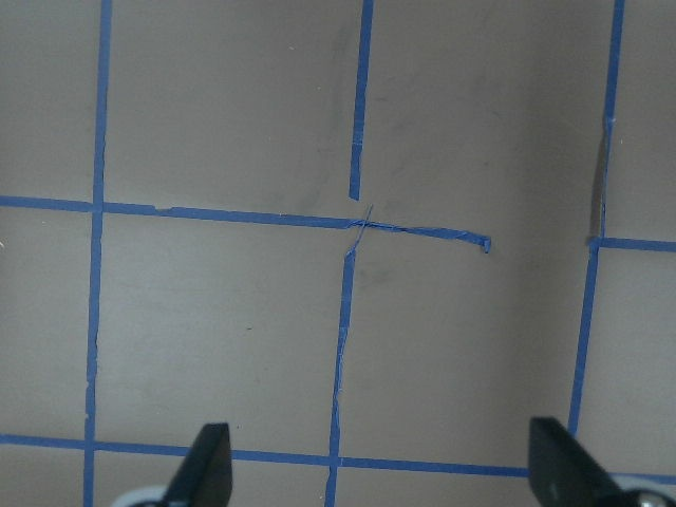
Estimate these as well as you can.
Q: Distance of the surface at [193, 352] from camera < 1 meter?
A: Yes
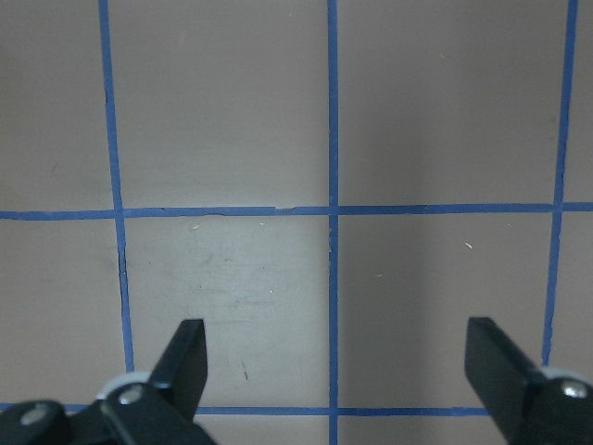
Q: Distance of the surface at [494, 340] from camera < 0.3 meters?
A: Yes
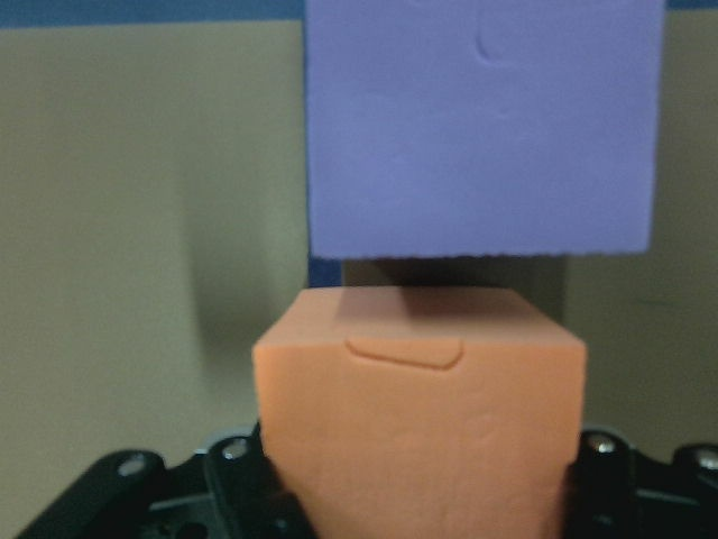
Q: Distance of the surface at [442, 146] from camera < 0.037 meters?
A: No
